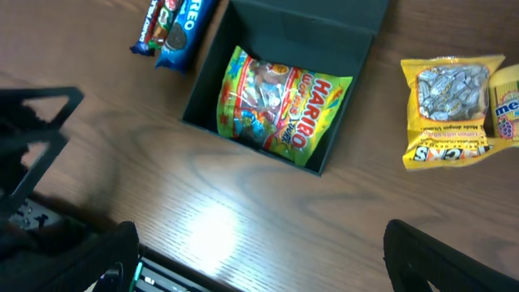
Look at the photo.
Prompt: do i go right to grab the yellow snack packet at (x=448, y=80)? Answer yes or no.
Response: yes

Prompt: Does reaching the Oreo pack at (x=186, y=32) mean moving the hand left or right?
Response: left

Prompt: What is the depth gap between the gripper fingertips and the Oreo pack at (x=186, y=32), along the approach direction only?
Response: roughly 37.3 centimetres

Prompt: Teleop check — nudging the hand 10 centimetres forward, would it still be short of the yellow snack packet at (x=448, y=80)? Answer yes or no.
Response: yes

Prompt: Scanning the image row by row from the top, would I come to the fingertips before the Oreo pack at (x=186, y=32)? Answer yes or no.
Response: no

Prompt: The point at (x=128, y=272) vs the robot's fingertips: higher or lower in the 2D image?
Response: lower

